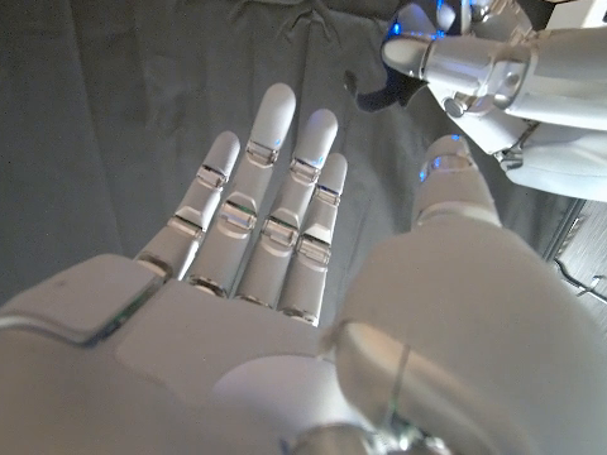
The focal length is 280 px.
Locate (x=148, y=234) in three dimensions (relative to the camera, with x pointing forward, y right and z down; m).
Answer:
(0.570, -0.335, 0.014)

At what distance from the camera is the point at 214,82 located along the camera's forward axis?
19.95 inches

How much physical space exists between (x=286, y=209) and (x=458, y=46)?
0.10m

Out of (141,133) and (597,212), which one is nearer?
(141,133)

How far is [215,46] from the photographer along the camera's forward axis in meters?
0.49

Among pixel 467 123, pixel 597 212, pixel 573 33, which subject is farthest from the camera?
pixel 597 212

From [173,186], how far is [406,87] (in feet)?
1.64

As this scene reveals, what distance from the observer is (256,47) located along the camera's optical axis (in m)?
0.51

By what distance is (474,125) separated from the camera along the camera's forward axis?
173 mm

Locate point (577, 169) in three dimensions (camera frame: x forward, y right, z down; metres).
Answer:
(0.152, 0.130, -0.025)

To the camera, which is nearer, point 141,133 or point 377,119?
point 141,133

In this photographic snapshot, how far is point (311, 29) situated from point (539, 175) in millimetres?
489

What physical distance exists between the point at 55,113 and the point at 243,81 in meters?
0.33

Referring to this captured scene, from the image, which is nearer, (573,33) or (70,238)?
(573,33)

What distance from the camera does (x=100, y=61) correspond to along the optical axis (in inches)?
17.37

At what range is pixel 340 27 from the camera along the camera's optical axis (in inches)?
21.36

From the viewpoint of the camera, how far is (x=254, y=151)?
0.11 metres

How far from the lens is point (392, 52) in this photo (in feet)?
0.52

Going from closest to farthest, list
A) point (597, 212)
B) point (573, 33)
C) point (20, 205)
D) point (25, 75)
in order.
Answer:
point (573, 33), point (25, 75), point (20, 205), point (597, 212)

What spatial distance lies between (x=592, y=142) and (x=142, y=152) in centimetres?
57.8

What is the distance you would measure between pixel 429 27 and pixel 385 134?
1.658 ft

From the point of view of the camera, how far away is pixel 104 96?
1.509ft

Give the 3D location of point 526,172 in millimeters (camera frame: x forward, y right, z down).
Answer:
(168, 119, -27)
